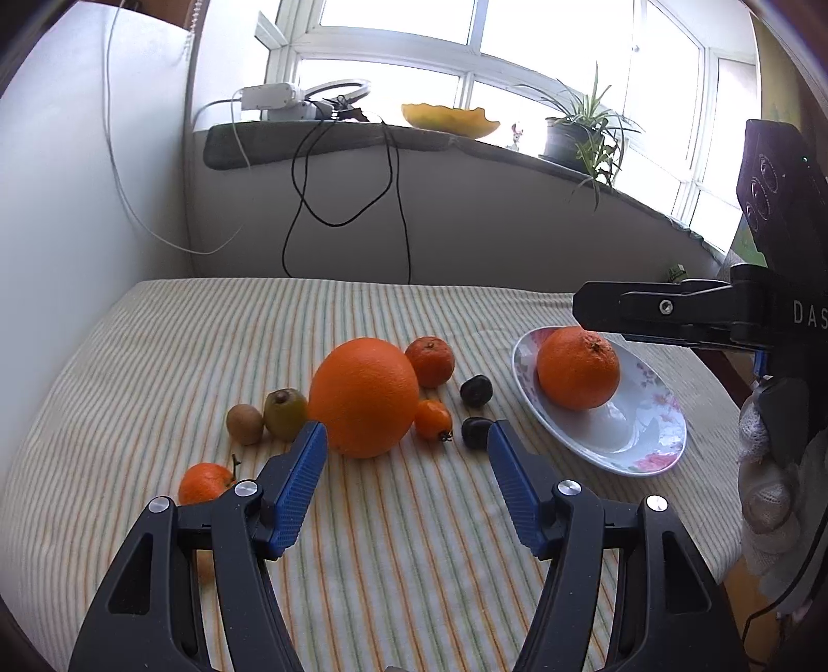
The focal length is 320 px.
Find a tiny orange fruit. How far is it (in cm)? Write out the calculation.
Location: (432, 420)
Endpoints: (433, 399), (433, 442)
Size in the image = 442 - 399 = 43 px
Physical size ≈ 2.8 cm
Depth = focal length · physical size / size in the image = 320 · 2.8 / 43 = 20.8 cm
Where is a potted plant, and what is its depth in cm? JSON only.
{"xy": [579, 135], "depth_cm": 45.7}
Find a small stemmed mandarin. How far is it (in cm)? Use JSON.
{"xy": [202, 482], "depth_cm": 12.0}
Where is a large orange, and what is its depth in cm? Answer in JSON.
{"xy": [577, 368], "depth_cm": 20.9}
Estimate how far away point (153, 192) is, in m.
0.320
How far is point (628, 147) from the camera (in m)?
1.113
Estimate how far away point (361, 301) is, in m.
0.335
